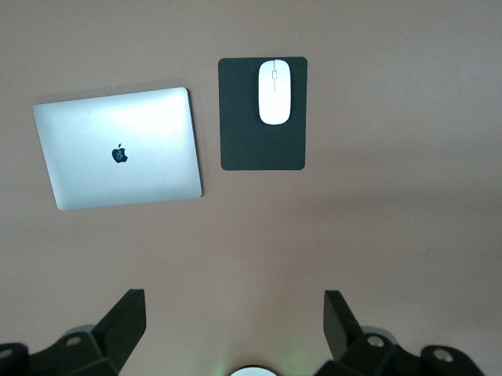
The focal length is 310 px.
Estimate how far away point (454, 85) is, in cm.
55.7
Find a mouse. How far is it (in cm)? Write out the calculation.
Position in the image: (274, 76)
Edges: (274, 59), (274, 124)
Span in the image = 124 - 59 = 65 px
Real span ≈ 11.3 cm
Distance = focal length * real span / span in the image = 310 * 11.3 / 65 = 53.9 cm
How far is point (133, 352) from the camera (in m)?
0.706
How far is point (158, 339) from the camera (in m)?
0.696
